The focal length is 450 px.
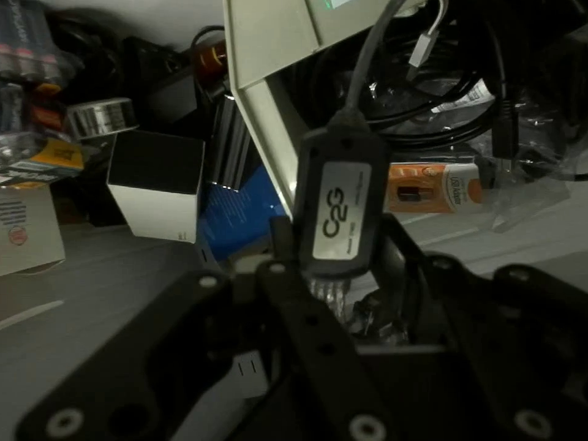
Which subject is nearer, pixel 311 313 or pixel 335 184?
pixel 311 313

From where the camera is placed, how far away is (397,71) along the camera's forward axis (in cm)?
28.5

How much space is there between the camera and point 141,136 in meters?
0.32

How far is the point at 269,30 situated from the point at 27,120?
5.55 inches

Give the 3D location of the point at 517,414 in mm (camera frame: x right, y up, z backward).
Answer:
(36, -31, -74)

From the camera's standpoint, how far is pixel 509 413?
0.245 feet

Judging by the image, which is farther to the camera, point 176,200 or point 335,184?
point 176,200

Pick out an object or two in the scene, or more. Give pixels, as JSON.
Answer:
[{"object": "cable", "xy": [361, 72]}]

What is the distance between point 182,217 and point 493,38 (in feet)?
0.83

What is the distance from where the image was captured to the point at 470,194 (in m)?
0.34

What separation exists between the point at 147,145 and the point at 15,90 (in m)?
0.10

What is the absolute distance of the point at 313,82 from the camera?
0.880 ft

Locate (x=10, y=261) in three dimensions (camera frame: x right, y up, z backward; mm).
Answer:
(-187, -27, -288)

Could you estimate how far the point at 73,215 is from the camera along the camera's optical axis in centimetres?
37.5

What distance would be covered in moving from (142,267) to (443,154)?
0.971 feet

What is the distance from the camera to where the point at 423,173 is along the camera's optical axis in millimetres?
343

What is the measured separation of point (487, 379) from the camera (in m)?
0.08

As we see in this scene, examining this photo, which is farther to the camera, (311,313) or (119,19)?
(119,19)
